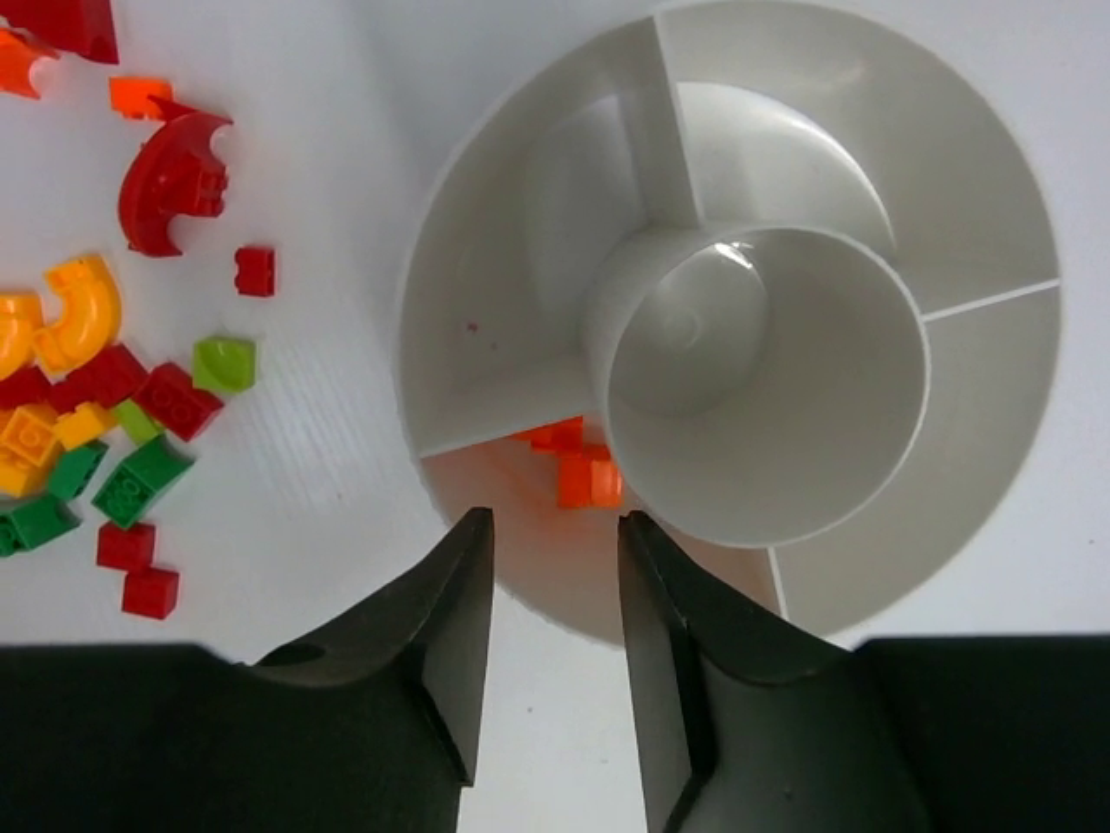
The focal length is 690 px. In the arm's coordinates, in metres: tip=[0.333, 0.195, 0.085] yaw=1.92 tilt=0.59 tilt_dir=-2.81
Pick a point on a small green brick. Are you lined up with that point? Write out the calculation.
Small green brick: at (226, 363)
Going straight down, the gripper lands at: (553, 430)
Offset right in the image ≈ -0.111 m
Offset up in the image ≈ 0.020 m
Image right, in the arm's axes = (cos(yaw), sin(yaw)) = (cos(1.92), sin(1.92)) = (-0.342, 0.940)
Image up, in the arm's axes = (-sin(yaw), cos(yaw)) = (-0.940, -0.342)
Move = offset right * image right + offset up * image up = -0.111 * (-0.342, 0.940) + 0.020 * (-0.940, -0.342) = (0.019, -0.111) m
New position = tip + move = (0.333, 0.195) + (0.019, -0.111) = (0.352, 0.084) m
Length of the move = sqrt(0.019^2 + (-0.111)^2) = 0.113 m
Lined up (within 0.02 m)? 0.113 >= 0.02, so no
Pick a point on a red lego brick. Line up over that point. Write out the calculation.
Red lego brick: at (167, 398)
Going straight down, the gripper lands at: (553, 430)
Offset right in the image ≈ -0.133 m
Offset up in the image ≈ 0.008 m
Image right, in the arm's axes = (cos(yaw), sin(yaw)) = (cos(1.92), sin(1.92)) = (-0.342, 0.940)
Image up, in the arm's axes = (-sin(yaw), cos(yaw)) = (-0.940, -0.342)
Move = offset right * image right + offset up * image up = -0.133 * (-0.342, 0.940) + 0.008 * (-0.940, -0.342) = (0.038, -0.128) m
New position = tip + move = (0.333, 0.195) + (0.038, -0.128) = (0.371, 0.067) m
Length of the move = sqrt(0.038^2 + (-0.128)^2) = 0.134 m
Lined up before moving (within 0.02 m)? 0.134 >= 0.02, so no
